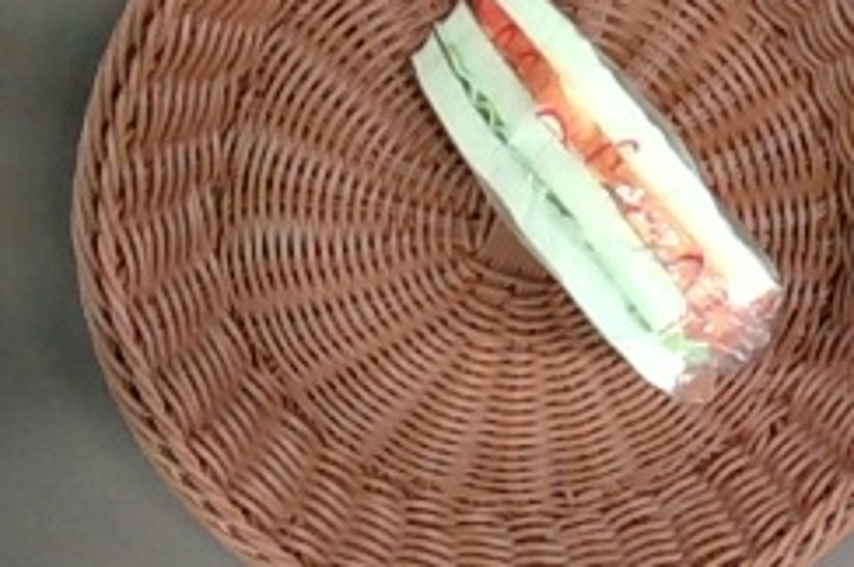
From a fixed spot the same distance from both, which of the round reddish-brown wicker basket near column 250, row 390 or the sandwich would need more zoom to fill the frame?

the sandwich

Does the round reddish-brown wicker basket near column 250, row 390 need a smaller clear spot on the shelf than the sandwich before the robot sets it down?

no

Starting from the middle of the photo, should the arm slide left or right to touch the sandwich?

right

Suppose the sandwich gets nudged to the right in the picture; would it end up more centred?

no

